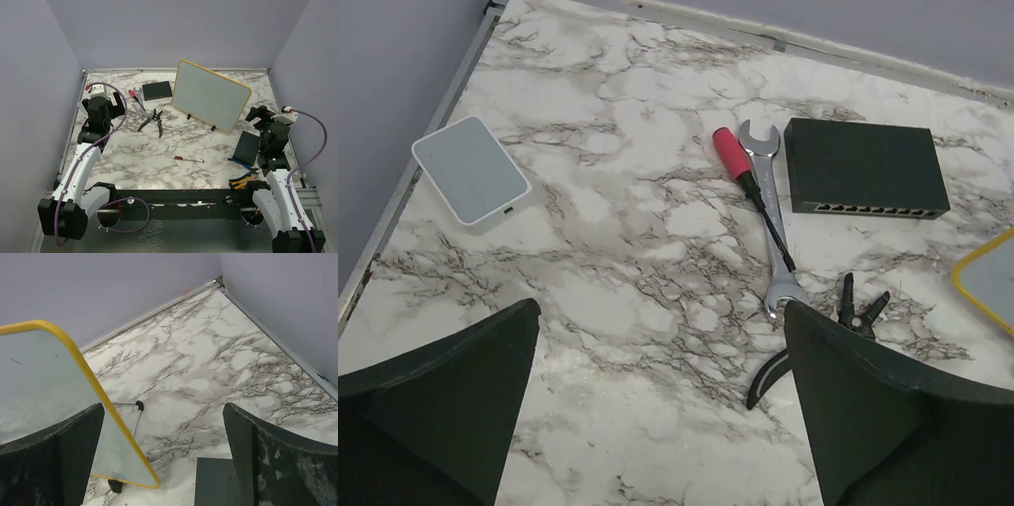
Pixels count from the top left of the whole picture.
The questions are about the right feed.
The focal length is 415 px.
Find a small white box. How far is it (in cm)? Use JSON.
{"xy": [472, 169], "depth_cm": 37.7}
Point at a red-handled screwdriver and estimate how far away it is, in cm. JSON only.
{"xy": [737, 160], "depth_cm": 41.4}
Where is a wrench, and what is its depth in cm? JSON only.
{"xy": [769, 211], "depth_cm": 41.1}
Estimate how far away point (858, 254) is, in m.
0.413
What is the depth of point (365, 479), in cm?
6.9
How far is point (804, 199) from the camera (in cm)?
40.3
